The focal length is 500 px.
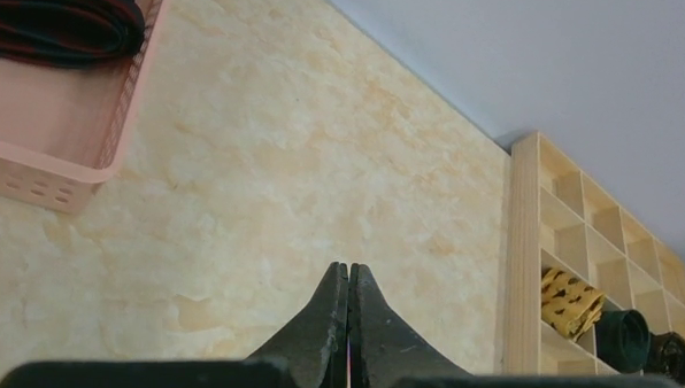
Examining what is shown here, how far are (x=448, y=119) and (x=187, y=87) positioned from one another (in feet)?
1.281

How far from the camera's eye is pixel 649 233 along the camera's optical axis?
2.890 ft

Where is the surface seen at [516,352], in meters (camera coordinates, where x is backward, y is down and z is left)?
(-0.563, 0.184, -0.201)

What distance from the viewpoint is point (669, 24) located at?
61.4cm

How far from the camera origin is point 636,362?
0.628m

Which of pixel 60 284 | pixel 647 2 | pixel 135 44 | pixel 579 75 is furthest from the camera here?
pixel 579 75

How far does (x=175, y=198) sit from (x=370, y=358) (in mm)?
366

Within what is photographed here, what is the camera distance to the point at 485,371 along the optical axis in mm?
549

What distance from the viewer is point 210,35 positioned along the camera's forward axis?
52.1 cm

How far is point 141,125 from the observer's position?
0.429 m

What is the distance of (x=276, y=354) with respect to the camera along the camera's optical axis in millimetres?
84

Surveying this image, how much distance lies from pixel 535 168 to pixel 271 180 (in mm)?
423

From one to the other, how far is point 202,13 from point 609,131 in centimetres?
60.8

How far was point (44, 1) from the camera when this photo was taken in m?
0.373

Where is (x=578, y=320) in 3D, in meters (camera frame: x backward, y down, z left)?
(-0.582, 0.152, -0.283)

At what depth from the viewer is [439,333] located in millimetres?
533

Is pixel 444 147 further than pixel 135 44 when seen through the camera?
Yes

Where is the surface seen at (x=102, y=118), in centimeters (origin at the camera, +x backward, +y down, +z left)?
(-40.4, -6.1, 19.4)

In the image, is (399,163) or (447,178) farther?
(447,178)

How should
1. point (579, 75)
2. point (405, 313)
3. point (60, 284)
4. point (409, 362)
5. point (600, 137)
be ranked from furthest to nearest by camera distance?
point (600, 137)
point (579, 75)
point (405, 313)
point (60, 284)
point (409, 362)

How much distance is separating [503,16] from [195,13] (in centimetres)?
39.3

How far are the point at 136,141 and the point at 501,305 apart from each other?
459mm

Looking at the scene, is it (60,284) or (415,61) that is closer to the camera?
(60,284)
